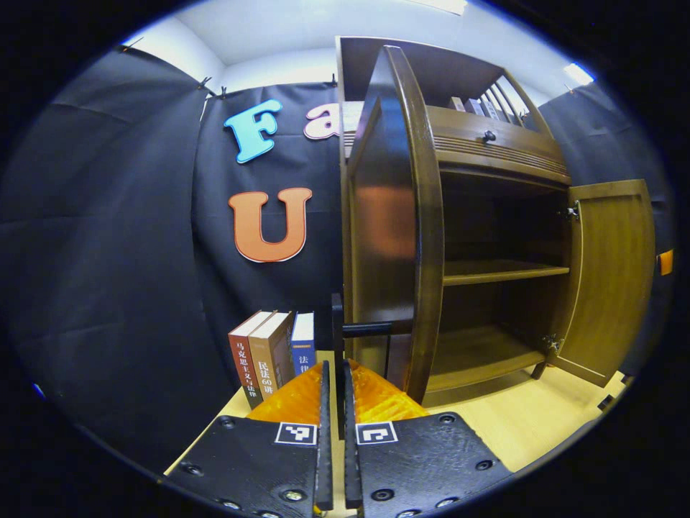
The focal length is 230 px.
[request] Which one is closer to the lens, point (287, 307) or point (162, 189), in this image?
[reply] Point (162, 189) is nearer.
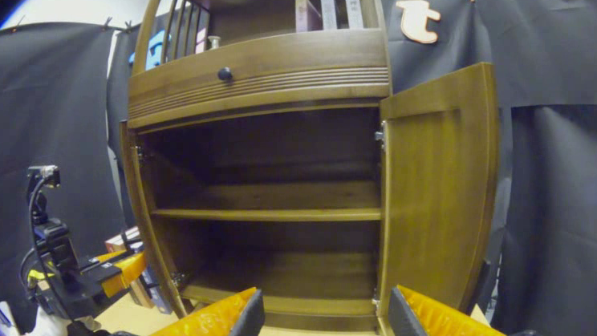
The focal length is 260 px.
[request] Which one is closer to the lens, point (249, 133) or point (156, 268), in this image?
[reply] Point (156, 268) is nearer.
